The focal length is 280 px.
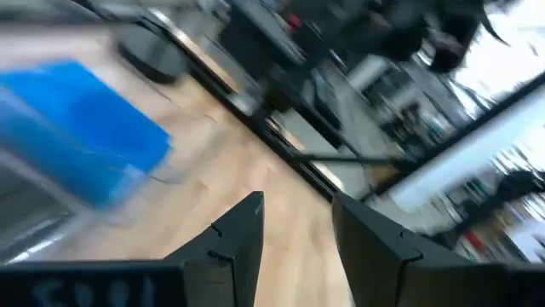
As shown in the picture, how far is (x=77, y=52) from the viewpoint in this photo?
52.0 centimetres

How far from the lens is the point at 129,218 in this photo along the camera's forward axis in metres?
0.375

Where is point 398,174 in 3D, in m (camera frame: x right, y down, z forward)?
(0.275, 0.040, 0.609)

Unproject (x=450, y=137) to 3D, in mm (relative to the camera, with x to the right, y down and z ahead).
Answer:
(342, -37, 532)

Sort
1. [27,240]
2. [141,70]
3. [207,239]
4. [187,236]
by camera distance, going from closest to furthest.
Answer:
[207,239]
[27,240]
[187,236]
[141,70]

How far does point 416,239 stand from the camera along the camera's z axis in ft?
0.226

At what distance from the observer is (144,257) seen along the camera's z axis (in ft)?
1.162

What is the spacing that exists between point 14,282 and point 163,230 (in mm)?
403

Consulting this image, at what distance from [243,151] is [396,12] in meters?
0.476

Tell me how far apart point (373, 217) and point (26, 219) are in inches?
13.82

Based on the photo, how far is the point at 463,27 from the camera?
32.0 cm

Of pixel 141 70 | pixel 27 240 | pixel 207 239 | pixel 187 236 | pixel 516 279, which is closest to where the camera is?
pixel 516 279

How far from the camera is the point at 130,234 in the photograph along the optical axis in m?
0.363

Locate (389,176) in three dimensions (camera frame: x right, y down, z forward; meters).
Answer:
(0.260, 0.046, 0.625)

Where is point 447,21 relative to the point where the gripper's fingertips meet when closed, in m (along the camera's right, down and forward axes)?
(0.192, -0.177, 0.210)

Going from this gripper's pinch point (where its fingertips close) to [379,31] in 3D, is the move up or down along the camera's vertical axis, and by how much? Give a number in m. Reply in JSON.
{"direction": "up", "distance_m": 0.167}

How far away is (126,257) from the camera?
334mm

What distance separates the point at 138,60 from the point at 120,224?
41.4cm

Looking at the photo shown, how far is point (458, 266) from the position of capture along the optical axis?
0.045 m

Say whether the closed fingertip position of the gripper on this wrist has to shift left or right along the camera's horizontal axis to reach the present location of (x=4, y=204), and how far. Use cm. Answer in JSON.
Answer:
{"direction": "left", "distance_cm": 28.1}

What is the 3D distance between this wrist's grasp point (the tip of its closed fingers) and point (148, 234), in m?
0.342

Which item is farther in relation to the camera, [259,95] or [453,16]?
[259,95]

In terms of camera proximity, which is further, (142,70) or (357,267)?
(142,70)

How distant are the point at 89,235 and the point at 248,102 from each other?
52.9 cm

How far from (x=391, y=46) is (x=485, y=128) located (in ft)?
1.030

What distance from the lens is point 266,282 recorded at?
47.6 centimetres

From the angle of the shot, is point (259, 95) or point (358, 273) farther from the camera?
point (259, 95)
